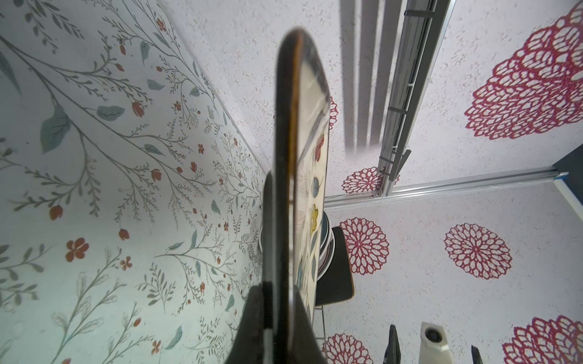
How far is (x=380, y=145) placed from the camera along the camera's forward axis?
2.058ft

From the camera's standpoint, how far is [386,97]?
19.33 inches

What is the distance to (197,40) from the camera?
15.17 inches

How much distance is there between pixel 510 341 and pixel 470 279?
149 millimetres

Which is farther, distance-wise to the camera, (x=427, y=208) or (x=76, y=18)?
(x=427, y=208)

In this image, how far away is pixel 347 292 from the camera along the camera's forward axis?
1.693 ft

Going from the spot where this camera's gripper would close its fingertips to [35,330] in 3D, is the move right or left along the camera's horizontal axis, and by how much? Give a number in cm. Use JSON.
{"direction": "left", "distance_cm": 16.0}

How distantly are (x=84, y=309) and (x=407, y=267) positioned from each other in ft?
2.823

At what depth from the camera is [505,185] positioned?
2.400ft

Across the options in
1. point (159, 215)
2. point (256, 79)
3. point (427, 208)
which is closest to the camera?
point (159, 215)

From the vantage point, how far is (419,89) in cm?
32.1

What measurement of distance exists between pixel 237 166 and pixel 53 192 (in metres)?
0.330

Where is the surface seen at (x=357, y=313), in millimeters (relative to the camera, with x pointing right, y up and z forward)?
(290, -434, 709)

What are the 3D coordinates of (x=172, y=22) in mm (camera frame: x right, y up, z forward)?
(-171, 251, 346)

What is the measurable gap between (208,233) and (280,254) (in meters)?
0.289

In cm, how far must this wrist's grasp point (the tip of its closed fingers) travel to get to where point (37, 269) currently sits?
17.2

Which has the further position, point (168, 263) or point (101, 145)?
point (168, 263)

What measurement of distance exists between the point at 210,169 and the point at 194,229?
10.7 centimetres

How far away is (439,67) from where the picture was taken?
1.396 feet

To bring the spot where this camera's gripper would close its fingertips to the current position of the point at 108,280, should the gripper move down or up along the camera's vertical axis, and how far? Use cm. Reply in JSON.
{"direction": "down", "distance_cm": 3.4}

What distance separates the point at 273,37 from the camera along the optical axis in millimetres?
387

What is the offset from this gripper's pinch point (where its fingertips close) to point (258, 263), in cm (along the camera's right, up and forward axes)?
(-3.8, -14.0, 41.0)

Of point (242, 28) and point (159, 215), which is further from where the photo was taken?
point (242, 28)

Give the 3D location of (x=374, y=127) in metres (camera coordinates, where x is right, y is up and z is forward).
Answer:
(0.281, 0.139, 0.570)

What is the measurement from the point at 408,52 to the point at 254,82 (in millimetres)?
300

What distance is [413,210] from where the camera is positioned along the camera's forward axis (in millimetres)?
802

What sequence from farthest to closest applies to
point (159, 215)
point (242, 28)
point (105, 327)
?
point (242, 28) > point (159, 215) > point (105, 327)
